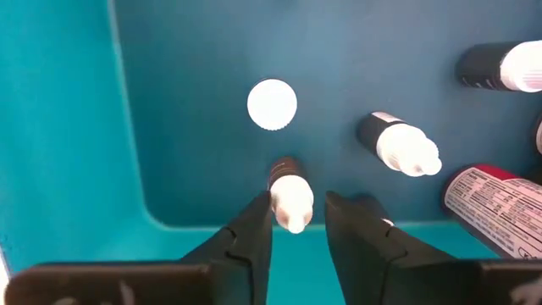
**How deep is the red labelled bottle at column 495, row 203 relative to the fingertips, in the gripper's pointing direction, in cm?**
0.6 centimetres.

**Estimate the left/right move needed to align the gripper with the white cap at column 288, row 194. In cm, please.**
0.4 centimetres left.

**can u tell if the red labelled bottle at column 495, row 203 is left or right of gripper**
Right.

